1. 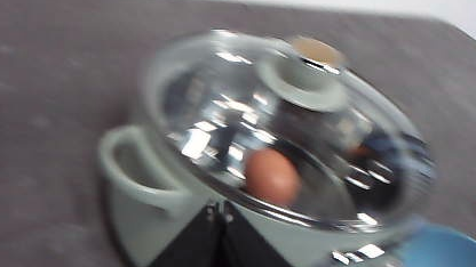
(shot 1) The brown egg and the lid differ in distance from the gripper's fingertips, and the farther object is the lid.
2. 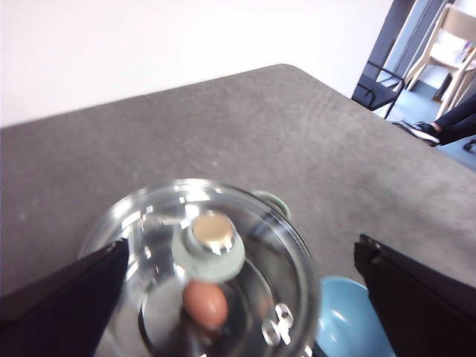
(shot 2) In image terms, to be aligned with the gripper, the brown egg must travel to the right.
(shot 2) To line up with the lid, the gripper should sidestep left.
